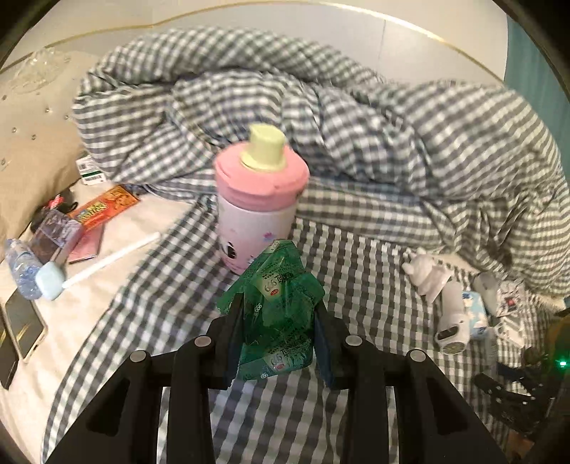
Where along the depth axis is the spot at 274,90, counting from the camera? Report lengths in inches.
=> The spot at 274,90 appears at a camera distance of 9.5 inches.
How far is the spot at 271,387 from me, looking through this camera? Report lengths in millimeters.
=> The spot at 271,387 lies at roughly 163 millimeters from the camera.
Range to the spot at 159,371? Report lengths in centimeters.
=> The camera is separated from the spot at 159,371 by 6.2 centimeters.
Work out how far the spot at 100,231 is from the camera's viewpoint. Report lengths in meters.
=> Measured from the camera, the spot at 100,231 is 0.276 meters away.
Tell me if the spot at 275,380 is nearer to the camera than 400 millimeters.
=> Yep
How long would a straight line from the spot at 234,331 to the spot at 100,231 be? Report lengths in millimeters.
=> The spot at 100,231 lies at a distance from the spot at 234,331 of about 338 millimeters.
